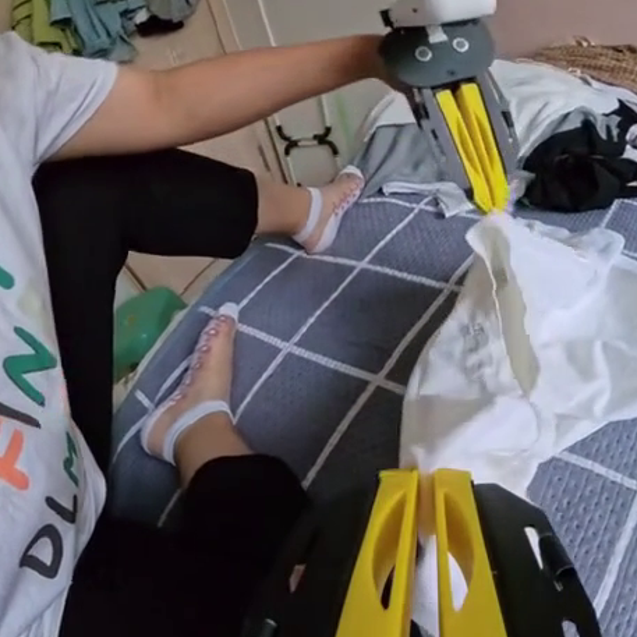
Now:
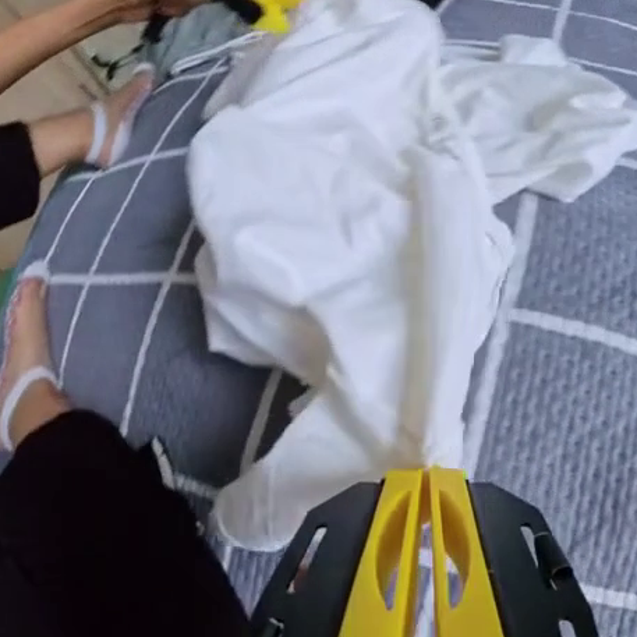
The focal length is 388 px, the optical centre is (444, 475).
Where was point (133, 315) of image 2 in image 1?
[331, 397]
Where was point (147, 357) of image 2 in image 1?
[343, 437]
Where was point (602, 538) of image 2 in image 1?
out of view
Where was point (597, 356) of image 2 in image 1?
out of view
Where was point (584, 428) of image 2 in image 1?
out of view
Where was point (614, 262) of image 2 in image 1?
out of view
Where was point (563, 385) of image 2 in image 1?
out of view
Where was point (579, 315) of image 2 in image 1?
out of view
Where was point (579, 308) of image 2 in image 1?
out of view
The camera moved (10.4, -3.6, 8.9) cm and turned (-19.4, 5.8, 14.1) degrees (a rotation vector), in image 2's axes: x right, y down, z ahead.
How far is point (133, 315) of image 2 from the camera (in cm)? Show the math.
Same point in image 1: (331, 397)
Lens distortion: too large to triangulate
Estimated depth ~ 30.7 cm
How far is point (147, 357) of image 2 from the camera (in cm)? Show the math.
Same point in image 1: (343, 437)
Lens distortion: too large to triangulate
Estimated depth ~ 30.2 cm
